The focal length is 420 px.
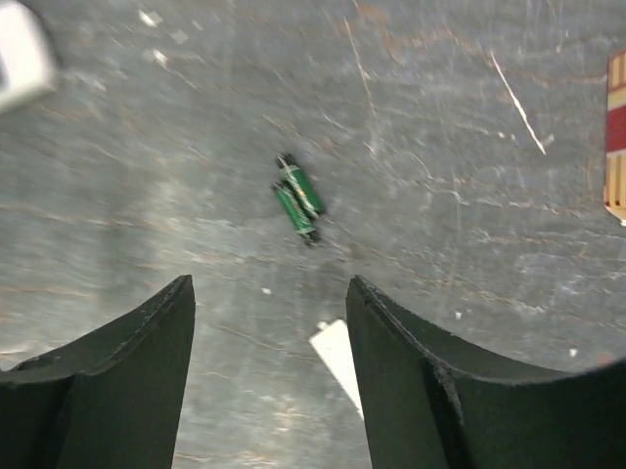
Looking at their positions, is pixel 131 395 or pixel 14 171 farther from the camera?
pixel 14 171

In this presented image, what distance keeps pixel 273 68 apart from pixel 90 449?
238 millimetres

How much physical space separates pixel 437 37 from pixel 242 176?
0.145 meters

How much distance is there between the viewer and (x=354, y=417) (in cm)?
26.6

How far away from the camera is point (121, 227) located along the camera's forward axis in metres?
0.257

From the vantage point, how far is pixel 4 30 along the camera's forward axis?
0.235 meters

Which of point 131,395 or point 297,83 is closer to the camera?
point 131,395

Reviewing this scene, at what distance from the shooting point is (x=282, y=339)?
0.262 meters

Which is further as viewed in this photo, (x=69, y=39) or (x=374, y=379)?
(x=69, y=39)

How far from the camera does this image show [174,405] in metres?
0.113

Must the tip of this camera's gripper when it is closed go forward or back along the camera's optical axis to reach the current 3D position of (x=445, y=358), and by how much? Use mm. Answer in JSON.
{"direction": "back", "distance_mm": 70}

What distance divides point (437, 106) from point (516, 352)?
157mm

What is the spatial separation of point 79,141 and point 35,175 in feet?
0.119

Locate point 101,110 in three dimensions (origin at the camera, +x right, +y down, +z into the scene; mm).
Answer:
(-133, -78, 254)

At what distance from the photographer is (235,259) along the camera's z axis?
26.0cm

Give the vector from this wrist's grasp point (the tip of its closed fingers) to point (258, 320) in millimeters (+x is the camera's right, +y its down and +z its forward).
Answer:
(-19, 37, 113)

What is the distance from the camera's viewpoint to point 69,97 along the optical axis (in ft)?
0.830

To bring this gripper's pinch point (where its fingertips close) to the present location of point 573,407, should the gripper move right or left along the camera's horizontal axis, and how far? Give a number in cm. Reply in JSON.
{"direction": "right", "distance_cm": 4.1}

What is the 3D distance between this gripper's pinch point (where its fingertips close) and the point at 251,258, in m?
0.114

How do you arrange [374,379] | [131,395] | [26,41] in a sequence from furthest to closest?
[26,41], [374,379], [131,395]

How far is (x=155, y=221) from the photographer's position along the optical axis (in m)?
0.257

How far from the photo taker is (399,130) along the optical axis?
10.32 inches

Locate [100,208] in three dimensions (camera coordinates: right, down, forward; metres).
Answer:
(-0.135, -0.016, 0.256)

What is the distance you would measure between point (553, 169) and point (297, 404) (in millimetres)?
211

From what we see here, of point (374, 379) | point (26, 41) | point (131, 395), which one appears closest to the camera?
point (131, 395)

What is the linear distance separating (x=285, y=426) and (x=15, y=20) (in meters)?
0.297

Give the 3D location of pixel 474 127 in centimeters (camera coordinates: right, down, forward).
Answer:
(9.7, -6.4, 26.4)
